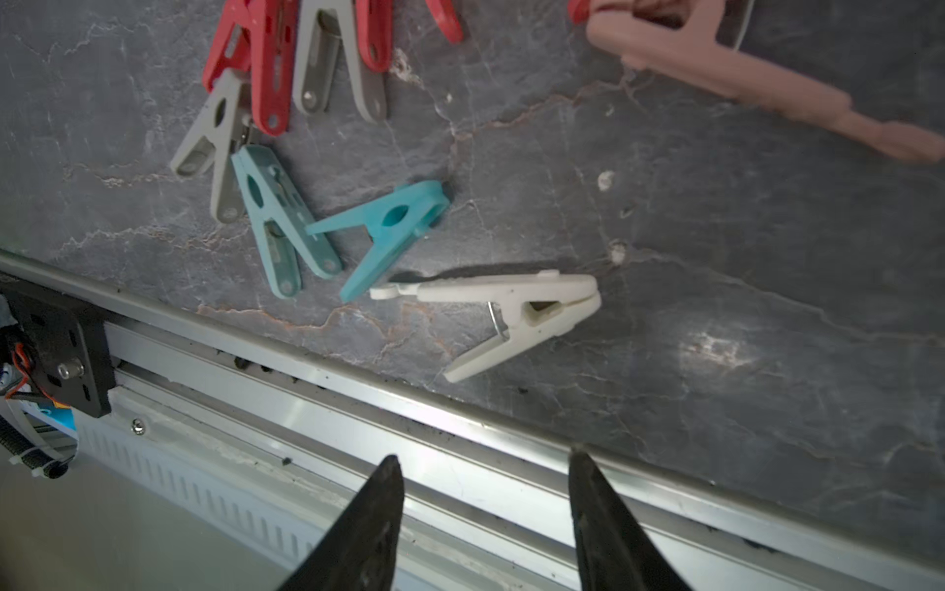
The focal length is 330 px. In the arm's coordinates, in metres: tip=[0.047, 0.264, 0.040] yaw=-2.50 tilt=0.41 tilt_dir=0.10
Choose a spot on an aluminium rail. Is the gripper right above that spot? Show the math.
Aluminium rail: pixel (460, 409)
Spot straight below the gripper: (512, 408)
Offset right in the picture ≈ -0.021 m
Offset up in the picture ≈ -0.005 m
Picture right, in the arm's axes = (cos(yaw), sin(yaw)) = (cos(-2.50), sin(-2.50)) = (-0.801, -0.598)
Picture up, in the arm's axes = (-sin(yaw), cos(yaw)) = (0.598, -0.801)
Move = offset right * picture right + offset up * picture up = -0.021 * (-0.801, -0.598) + (-0.005) * (0.598, -0.801) = (0.014, 0.017) m
New position = tip + move = (0.047, 0.264) + (0.014, 0.017) = (0.061, 0.281) m
Distance to move = sqrt(0.014^2 + 0.017^2) = 0.022 m
Lined up (within 0.02 m)? 0.022 >= 0.02, so no
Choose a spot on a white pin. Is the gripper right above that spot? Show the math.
White pin: pixel (511, 306)
Spot straight below the gripper: (512, 408)
Offset right in the picture ≈ 0.002 m
Offset up in the picture ≈ 0.041 m
Picture right, in the arm's axes = (cos(yaw), sin(yaw)) = (cos(-2.50), sin(-2.50)) = (-0.801, -0.598)
Picture up, in the arm's axes = (-sin(yaw), cos(yaw)) = (0.598, -0.801)
Move = offset right * picture right + offset up * picture up = 0.002 * (-0.801, -0.598) + 0.041 * (0.598, -0.801) = (0.023, -0.034) m
New position = tip + move = (0.047, 0.264) + (0.023, -0.034) = (0.070, 0.230) m
Distance to move = sqrt(0.023^2 + (-0.034)^2) = 0.041 m
Lined up (within 0.02 m)? 0.041 >= 0.02, so no
